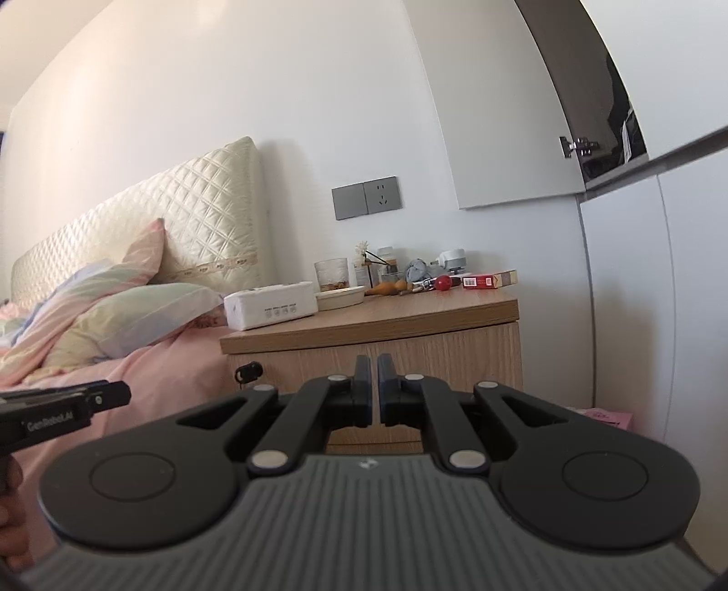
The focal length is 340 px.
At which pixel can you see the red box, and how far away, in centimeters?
[489, 281], 49.3 centimeters

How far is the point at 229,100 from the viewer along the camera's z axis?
896 mm

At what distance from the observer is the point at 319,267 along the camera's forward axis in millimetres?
764

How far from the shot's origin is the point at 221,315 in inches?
25.09

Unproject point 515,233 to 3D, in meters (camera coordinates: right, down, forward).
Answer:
(0.361, -0.118, 0.783)

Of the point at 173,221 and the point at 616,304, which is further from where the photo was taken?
the point at 173,221

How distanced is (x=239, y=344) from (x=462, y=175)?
63.4cm

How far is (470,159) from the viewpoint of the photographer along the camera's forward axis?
77.0 cm

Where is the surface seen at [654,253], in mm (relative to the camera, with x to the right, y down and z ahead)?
(509, -49, 443)

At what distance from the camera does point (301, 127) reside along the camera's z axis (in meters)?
0.862

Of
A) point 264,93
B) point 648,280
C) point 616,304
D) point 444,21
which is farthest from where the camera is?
point 264,93

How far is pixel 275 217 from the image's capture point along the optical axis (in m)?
0.893

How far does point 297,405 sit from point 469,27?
103.6 centimetres

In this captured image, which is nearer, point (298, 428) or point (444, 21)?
point (298, 428)

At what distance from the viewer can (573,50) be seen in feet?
2.184

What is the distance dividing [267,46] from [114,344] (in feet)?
3.172

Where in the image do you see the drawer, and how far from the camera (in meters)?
(410, 355), 0.390 meters

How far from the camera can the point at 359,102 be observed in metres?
0.829

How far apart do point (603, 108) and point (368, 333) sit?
87.9 centimetres
